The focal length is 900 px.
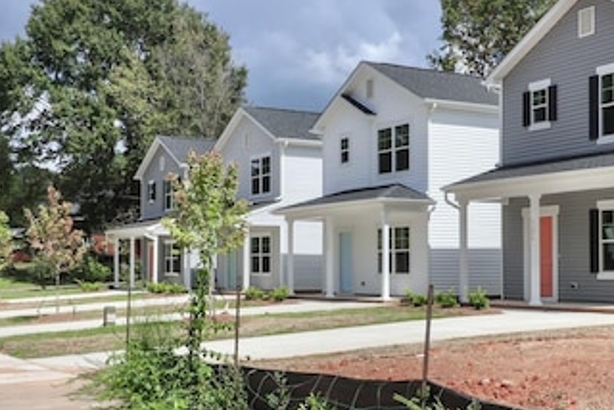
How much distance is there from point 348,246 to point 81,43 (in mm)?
30895

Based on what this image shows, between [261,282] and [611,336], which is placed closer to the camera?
[611,336]

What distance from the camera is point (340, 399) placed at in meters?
7.54

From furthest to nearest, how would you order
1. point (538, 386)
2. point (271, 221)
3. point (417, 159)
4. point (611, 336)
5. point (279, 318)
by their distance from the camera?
1. point (271, 221)
2. point (417, 159)
3. point (279, 318)
4. point (611, 336)
5. point (538, 386)

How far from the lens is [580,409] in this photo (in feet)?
25.1

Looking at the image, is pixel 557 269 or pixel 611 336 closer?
pixel 611 336

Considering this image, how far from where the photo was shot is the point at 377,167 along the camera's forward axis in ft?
96.0

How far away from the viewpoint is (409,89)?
2732 cm

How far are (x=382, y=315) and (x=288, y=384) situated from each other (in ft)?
39.0

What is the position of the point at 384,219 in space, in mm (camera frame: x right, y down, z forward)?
(2212, 414, 25466)

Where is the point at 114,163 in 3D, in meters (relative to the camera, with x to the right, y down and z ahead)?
(-11.25, -2.39, 52.89)

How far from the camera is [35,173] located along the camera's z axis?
5706cm

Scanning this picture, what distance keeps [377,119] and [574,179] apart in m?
10.1

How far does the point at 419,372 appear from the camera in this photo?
1028cm

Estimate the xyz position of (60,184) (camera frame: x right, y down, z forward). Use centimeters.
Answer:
(-1517, -122, 5577)

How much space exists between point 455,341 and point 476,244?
13.8m

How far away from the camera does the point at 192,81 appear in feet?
179

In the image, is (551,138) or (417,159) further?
(417,159)

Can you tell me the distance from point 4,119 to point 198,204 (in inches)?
1943

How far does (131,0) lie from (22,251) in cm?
1923

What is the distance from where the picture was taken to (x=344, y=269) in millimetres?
30956

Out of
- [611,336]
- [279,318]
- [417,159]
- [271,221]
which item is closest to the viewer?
[611,336]

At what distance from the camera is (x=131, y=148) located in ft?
177
